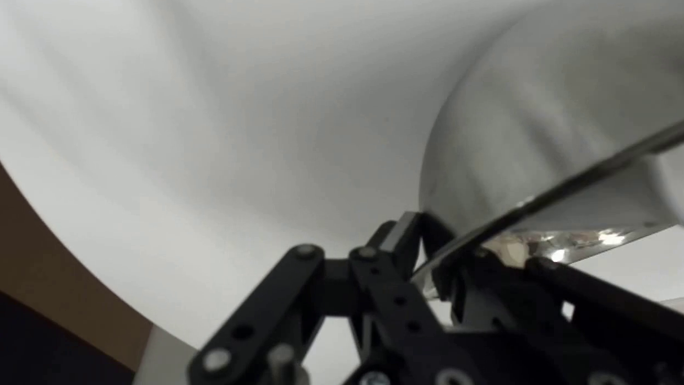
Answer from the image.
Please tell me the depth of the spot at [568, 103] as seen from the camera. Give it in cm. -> ~11.1 cm
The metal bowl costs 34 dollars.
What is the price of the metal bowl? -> 34 dollars
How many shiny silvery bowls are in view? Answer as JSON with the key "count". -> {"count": 1}
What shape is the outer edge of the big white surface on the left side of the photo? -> Its outer edge is curved, like part of a circle.
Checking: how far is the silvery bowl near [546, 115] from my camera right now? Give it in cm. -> ~11.4 cm
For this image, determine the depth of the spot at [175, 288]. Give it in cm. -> ~34.0 cm
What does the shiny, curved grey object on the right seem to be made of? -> It seems to be made of polished metal.
